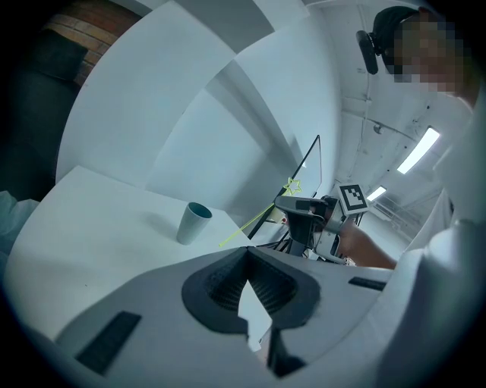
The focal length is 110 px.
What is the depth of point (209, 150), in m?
0.691
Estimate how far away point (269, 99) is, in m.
0.580
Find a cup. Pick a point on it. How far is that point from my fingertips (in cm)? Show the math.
Where the fingertips would meet: at (252, 244), depth: about 11.0 cm
Cup: at (193, 222), depth: about 28.9 cm
Ahead = object depth - fingertip depth = 28.9 - 11.0 = 17.9 cm
Right of the fingertips: about -14.7 cm
Down from the fingertips: about 2.8 cm
Distance = sqrt(ahead^2 + right^2 + down^2) = sqrt(17.9^2 + (-14.7)^2 + 2.8^2) = 23.3 cm
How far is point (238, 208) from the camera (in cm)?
116.0
